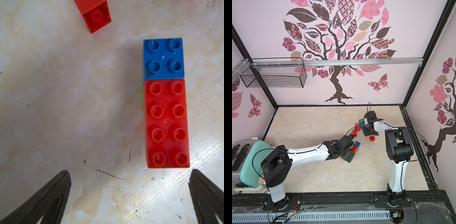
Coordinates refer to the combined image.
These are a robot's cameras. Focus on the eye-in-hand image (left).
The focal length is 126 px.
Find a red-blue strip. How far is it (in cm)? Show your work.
Pixel: (166, 104)
Edges: (161, 38), (168, 167)
Size in pixels = √((168 - 161)² + (167 - 38)²) = 129 px
Actual size ≈ 9.6 cm
Depth = focal length × actual size / size in pixels = 126 × 9.6 / 129 = 9.4 cm
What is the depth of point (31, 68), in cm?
16.6
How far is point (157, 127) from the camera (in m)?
0.097
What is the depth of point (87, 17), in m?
0.146
